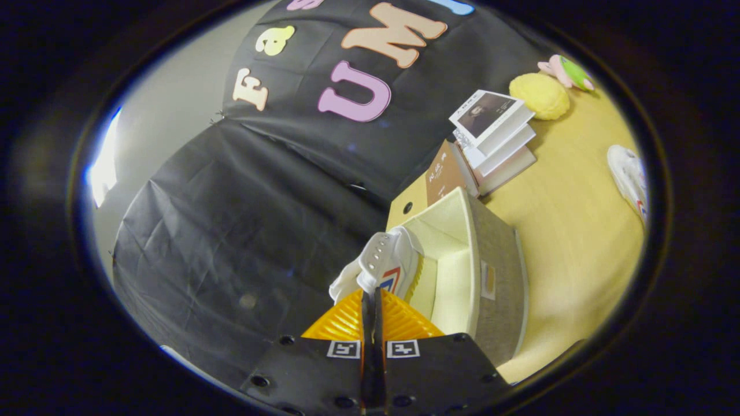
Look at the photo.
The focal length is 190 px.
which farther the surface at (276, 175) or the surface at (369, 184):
surface at (369, 184)
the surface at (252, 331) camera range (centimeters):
49
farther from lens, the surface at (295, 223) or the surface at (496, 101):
surface at (295, 223)
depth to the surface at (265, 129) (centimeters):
94
